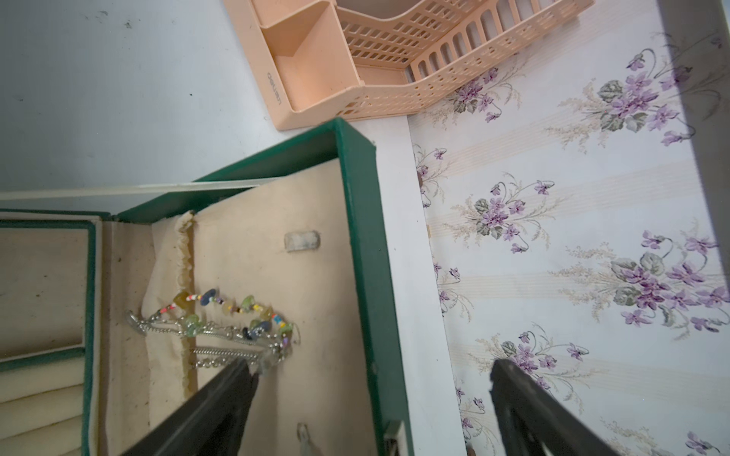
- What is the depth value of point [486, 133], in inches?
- Maybe 17.4 inches.
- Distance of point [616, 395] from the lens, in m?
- Its depth is about 0.352 metres.
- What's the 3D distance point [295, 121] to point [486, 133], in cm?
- ~32.6 centimetres
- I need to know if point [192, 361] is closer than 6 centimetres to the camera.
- no
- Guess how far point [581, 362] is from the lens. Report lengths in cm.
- Close to 37.6 centimetres.
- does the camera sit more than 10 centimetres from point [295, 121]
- yes
